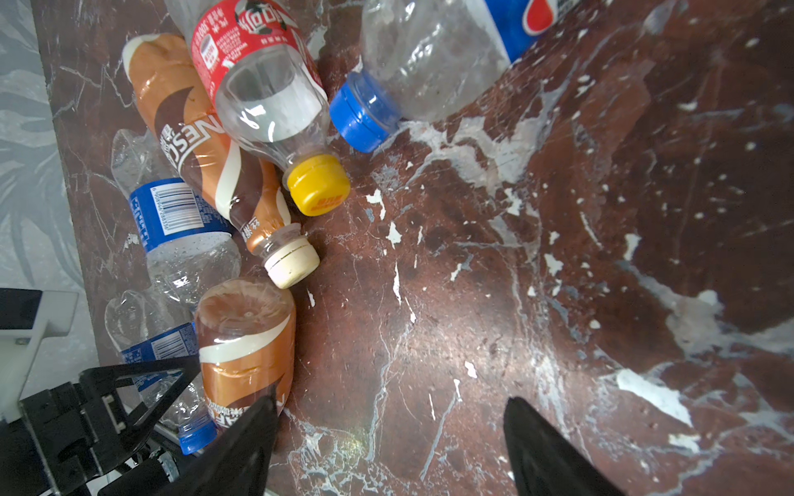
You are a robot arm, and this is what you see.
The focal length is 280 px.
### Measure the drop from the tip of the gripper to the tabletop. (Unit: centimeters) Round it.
about 7 cm

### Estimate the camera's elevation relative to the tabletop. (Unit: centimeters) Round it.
about 15 cm

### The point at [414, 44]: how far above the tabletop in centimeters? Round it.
about 5 cm

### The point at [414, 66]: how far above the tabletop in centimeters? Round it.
about 4 cm

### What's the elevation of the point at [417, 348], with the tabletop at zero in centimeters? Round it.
about 0 cm

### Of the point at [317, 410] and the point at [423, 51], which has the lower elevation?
the point at [317, 410]

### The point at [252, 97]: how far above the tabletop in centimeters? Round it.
about 6 cm

